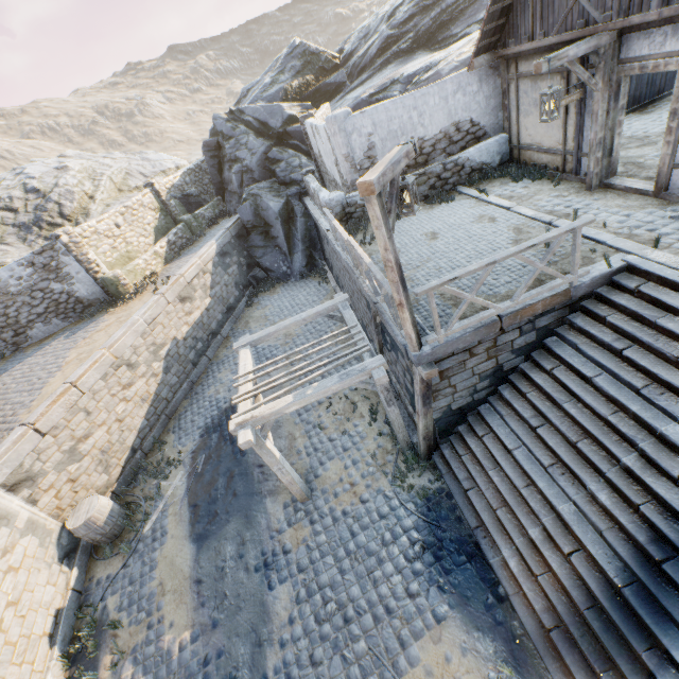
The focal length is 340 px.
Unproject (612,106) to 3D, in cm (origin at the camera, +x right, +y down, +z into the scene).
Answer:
(567, -483, 705)

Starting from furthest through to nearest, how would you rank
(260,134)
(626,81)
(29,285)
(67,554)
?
(260,134) → (29,285) → (67,554) → (626,81)

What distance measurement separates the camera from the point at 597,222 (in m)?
7.05

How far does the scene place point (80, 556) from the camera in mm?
8906

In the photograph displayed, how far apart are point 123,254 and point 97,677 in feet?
48.1

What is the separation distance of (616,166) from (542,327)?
187 inches

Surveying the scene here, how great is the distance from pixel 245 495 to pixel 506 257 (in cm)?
824

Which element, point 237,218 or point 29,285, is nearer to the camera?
point 29,285

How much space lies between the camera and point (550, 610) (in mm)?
5094

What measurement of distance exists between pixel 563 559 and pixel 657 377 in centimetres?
308

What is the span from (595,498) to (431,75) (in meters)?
14.4

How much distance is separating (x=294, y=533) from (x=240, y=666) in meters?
2.32

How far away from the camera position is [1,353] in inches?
552

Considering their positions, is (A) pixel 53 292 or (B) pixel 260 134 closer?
(A) pixel 53 292

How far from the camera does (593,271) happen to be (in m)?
6.00

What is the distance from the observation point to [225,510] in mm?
8781

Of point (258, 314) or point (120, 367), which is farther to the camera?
point (258, 314)

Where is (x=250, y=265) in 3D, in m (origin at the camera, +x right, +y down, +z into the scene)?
(-4.95, -4.12, 18.95)

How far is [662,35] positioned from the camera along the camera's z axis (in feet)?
19.0

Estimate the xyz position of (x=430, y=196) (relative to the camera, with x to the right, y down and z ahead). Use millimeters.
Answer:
(2945, -4633, 11023)

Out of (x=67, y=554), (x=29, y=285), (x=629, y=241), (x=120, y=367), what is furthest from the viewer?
(x=29, y=285)

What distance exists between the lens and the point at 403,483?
7715 millimetres

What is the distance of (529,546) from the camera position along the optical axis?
5602 mm
